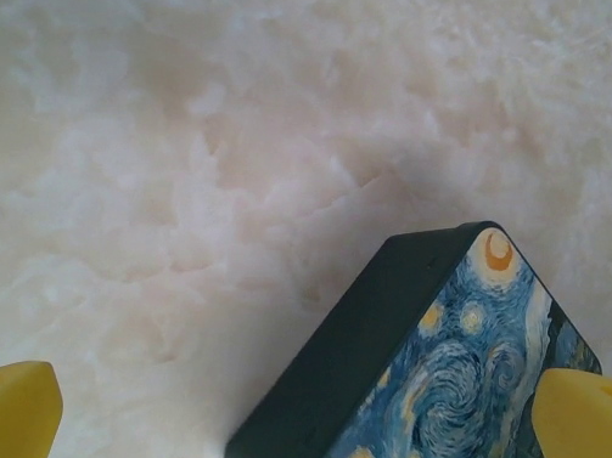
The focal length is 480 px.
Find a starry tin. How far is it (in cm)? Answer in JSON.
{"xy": [403, 402], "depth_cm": 20.4}
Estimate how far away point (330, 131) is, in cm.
29.2
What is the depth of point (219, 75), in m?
0.263
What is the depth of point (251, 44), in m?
0.274
